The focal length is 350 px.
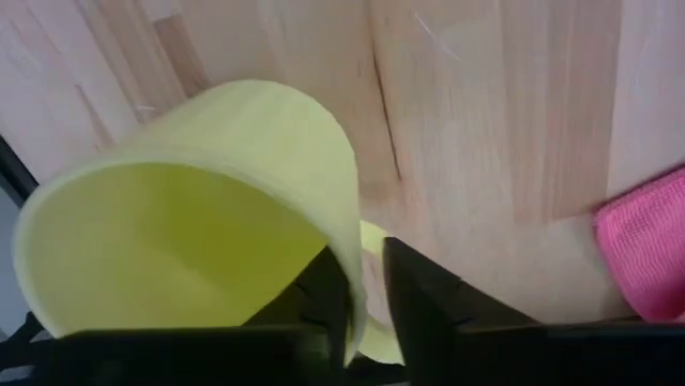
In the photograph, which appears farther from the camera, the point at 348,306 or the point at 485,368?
the point at 348,306

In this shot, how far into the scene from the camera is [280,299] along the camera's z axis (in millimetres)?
66

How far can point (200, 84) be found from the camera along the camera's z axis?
152mm

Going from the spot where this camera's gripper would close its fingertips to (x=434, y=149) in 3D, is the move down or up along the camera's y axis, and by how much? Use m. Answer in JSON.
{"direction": "up", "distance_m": 0.038}

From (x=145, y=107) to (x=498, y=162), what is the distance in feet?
0.541

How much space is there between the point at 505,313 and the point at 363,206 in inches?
4.60

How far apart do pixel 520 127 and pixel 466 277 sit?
0.292ft

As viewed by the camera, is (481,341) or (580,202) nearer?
(481,341)

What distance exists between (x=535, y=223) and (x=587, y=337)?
0.523ft

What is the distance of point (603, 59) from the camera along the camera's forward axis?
0.138 m

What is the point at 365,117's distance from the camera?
0.155 metres

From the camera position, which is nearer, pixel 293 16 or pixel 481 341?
pixel 481 341

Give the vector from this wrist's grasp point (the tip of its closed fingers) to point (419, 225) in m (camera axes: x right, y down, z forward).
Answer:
(0.029, -0.001, 0.073)

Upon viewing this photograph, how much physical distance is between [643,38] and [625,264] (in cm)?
11.4

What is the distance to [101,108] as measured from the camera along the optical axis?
160mm

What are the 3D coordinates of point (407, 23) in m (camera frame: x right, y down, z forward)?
(0.025, -0.066, 0.136)

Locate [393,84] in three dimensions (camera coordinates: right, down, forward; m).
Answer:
(0.022, -0.046, 0.148)

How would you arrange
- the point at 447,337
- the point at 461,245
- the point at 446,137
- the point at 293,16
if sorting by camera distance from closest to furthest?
the point at 447,337, the point at 293,16, the point at 446,137, the point at 461,245

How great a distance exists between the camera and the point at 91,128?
0.543 feet

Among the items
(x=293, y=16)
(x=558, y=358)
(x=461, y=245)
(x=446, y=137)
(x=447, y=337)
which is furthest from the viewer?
(x=461, y=245)

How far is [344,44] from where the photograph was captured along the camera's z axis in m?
0.141

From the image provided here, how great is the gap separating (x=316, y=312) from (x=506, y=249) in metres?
0.156

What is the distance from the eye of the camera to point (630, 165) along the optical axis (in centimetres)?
15.9

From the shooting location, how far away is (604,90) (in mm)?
144

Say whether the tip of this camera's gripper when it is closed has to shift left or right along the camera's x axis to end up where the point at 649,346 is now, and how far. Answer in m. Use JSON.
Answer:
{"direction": "right", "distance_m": 0.022}

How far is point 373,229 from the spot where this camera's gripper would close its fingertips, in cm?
7.2

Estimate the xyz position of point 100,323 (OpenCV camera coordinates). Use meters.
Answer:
(-0.077, 0.042, 0.110)
